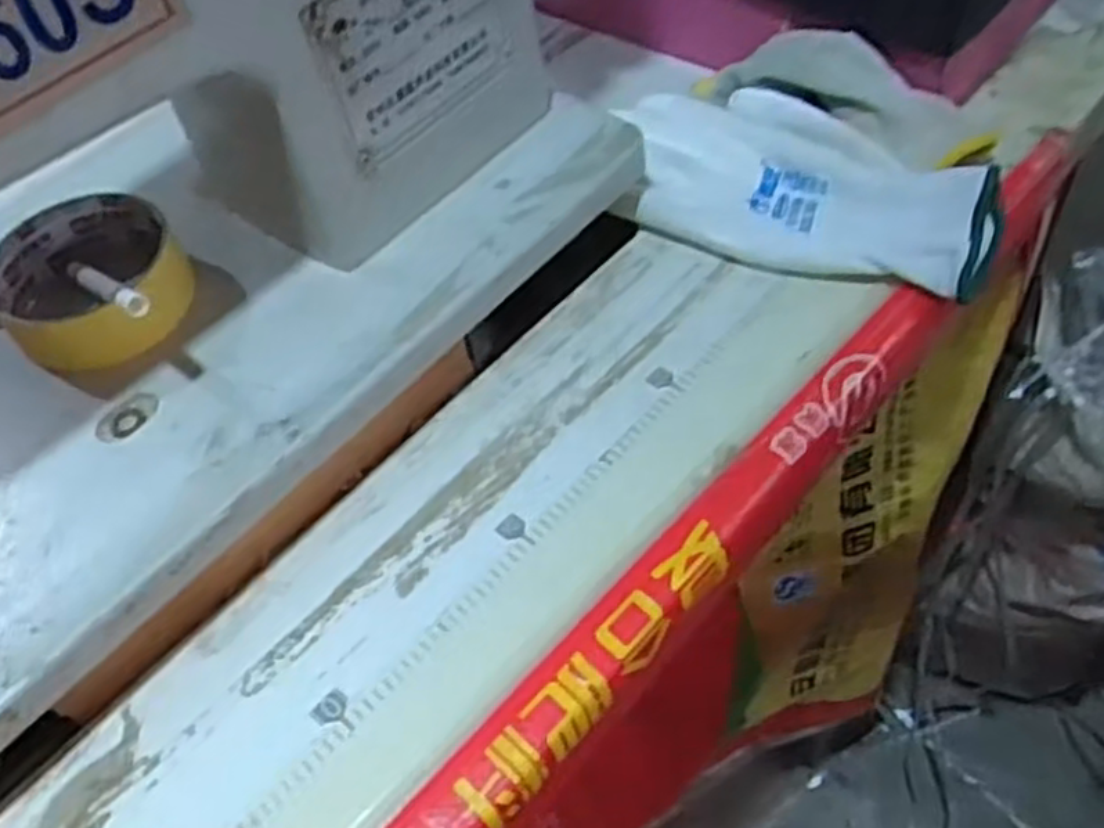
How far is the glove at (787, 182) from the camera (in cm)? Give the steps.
Opposite edges: (618, 115), (998, 241)
Actual span ≈ 20.1 cm
Apparent span = sqrt((998 - 618)^2 + (241 - 115)^2) = 400 px
Focal length ≈ 1000 px
Distance = focal length * actual span / apparent span = 1000 * 20.1 / 400 = 50.2 cm
